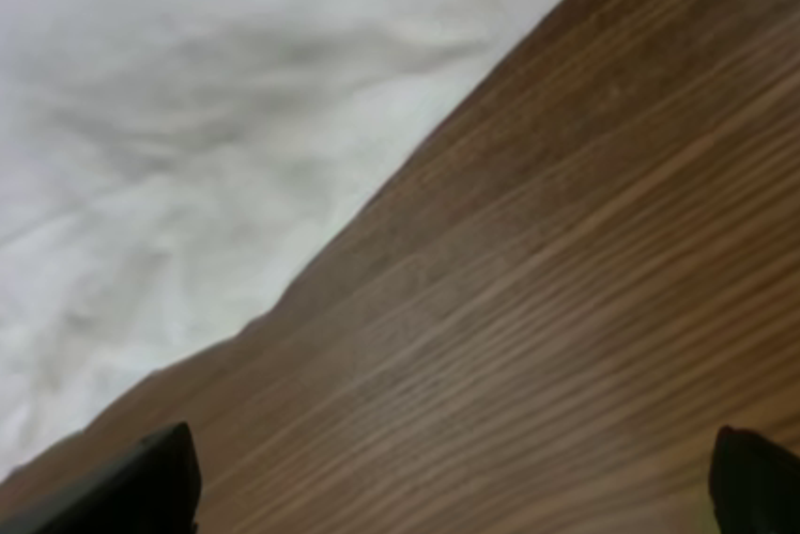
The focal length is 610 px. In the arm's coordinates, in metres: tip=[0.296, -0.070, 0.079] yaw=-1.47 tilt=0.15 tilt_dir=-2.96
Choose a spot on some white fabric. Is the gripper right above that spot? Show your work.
White fabric: at (175, 62)
Going straight down, the gripper lands at: (465, 177)
Error right in the image ≈ -0.073 m
Error up in the image ≈ 0.033 m
Image right, in the arm's axes = (cos(yaw), sin(yaw)) = (cos(-1.47), sin(-1.47)) = (0.101, -0.995)
Image up, in the arm's axes = (-sin(yaw), cos(yaw)) = (0.995, 0.101)
Move = error right × image right + error up × image up = -0.073 × (0.101, -0.995) + 0.033 × (0.995, 0.101) = (0.025, 0.076) m
Goal = tip + move = (0.296, -0.070) + (0.025, 0.076) = (0.321, 0.006) m
Length of the move = √(0.025² + 0.076²) = 0.080 m
Lined up (within 0.02 m)? 0.080 ≥ 0.02, so no
